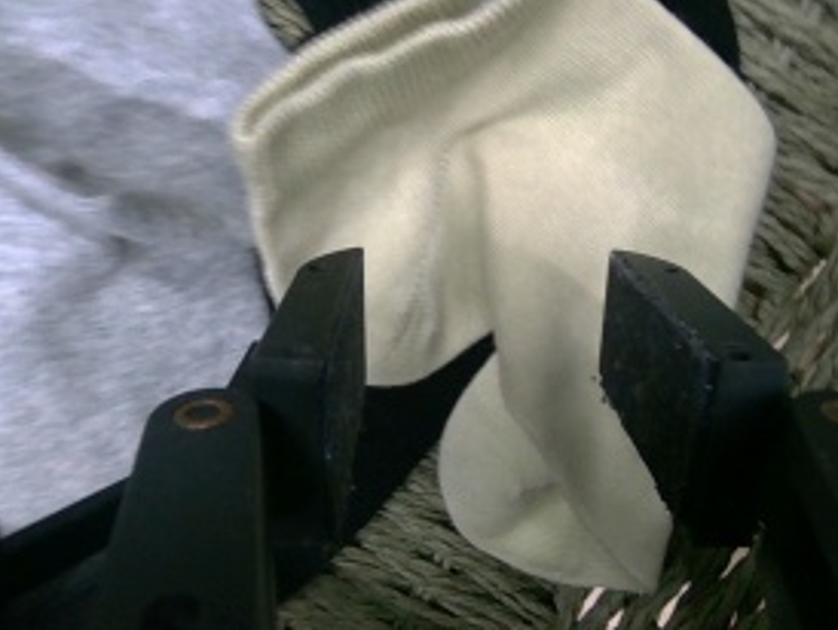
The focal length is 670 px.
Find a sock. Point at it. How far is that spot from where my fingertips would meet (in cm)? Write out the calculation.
Where the fingertips would meet: pixel (479, 301), depth ≈ 11.2 cm
Sock: pixel (512, 133), depth ≈ 12.8 cm
Forward = object depth - fingertip depth = 12.8 - 11.2 = 1.6 cm
Right of the fingertips ≈ 0.8 cm
Down from the fingertips ≈ -3.1 cm
Distance = sqrt(forward^2 + right^2 + down^2) = sqrt(1.6^2 + 0.8^2 + (-3.1)^2) = 3.6 cm
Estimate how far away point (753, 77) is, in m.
0.14
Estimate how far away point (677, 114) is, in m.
0.12
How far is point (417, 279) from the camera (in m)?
0.13
